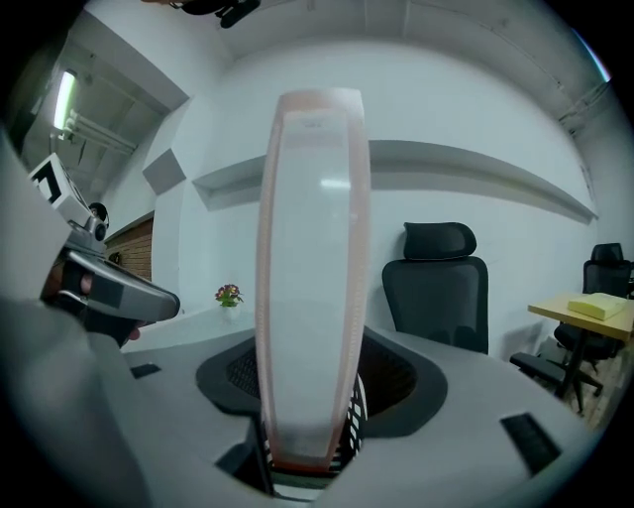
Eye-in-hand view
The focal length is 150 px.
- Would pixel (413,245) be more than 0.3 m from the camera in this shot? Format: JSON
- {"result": true}
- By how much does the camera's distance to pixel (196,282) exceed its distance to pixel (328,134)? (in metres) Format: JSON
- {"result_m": 0.652}
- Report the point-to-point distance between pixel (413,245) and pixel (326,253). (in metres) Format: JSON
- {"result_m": 0.585}
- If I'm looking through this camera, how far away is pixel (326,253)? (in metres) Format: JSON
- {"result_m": 0.064}
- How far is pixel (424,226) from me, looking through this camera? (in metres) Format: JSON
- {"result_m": 0.541}
